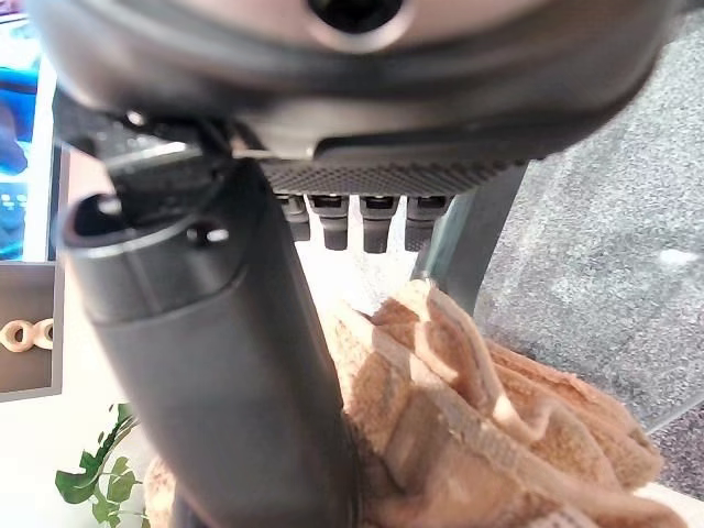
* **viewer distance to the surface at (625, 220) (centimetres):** 49
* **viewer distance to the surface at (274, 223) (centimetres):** 6
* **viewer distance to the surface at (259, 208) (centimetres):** 6
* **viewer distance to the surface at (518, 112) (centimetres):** 5
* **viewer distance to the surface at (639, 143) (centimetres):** 48
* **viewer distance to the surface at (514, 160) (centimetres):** 6
